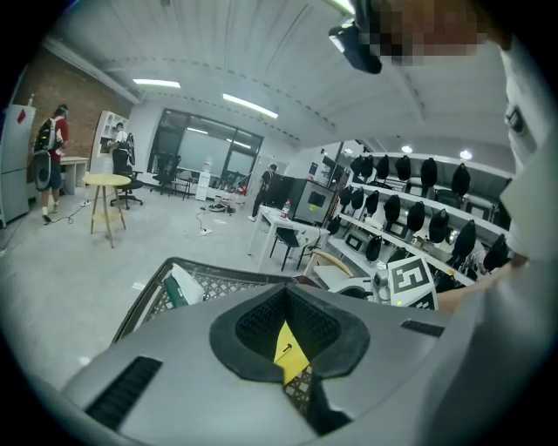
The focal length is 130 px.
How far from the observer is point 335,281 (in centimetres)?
160.7

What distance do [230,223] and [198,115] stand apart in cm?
353.8

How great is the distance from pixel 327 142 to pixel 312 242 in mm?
3331

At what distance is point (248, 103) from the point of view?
2032 mm

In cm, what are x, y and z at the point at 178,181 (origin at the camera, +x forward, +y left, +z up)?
(304.5, 287.2, 110.6)

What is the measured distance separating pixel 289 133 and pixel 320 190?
340.6cm

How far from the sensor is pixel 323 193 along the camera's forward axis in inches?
55.42

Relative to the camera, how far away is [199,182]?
329.2cm

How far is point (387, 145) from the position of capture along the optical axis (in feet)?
12.637

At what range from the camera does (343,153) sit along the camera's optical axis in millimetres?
5097

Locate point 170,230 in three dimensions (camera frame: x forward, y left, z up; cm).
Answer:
(163.6, 166.6, -14.0)

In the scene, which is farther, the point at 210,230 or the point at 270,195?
the point at 210,230

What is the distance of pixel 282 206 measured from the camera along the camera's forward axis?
1657mm

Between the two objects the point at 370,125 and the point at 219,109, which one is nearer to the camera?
the point at 370,125

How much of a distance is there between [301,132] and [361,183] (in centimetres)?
295.8

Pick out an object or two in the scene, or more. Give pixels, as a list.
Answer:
- yellow packet [289, 353]

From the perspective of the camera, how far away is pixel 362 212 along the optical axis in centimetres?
158.8

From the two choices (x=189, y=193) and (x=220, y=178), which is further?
(x=220, y=178)
